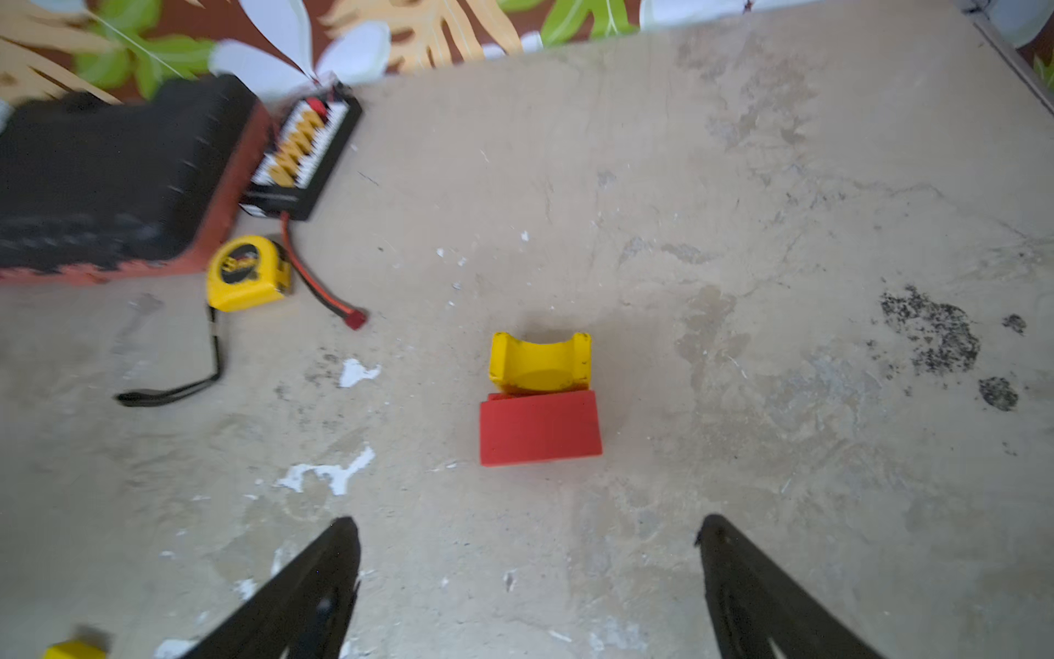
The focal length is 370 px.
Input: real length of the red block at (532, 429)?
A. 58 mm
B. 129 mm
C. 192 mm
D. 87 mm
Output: A
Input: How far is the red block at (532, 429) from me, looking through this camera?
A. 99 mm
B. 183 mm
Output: B
